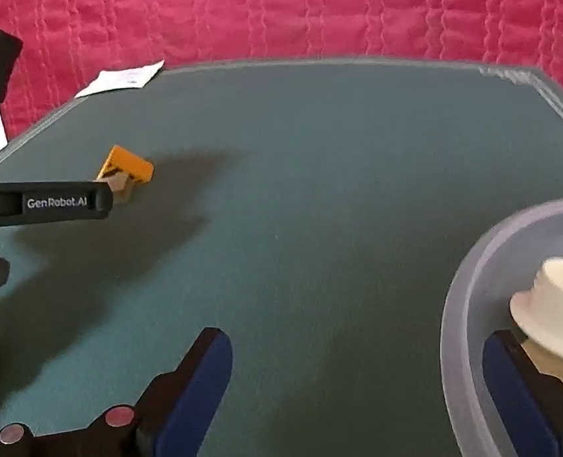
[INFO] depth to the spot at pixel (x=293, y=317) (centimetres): 20
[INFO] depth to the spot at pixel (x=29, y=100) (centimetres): 82
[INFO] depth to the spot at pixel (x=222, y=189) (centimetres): 31
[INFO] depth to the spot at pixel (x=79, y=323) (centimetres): 21
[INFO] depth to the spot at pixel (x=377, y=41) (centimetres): 61
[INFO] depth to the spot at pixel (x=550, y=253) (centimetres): 18
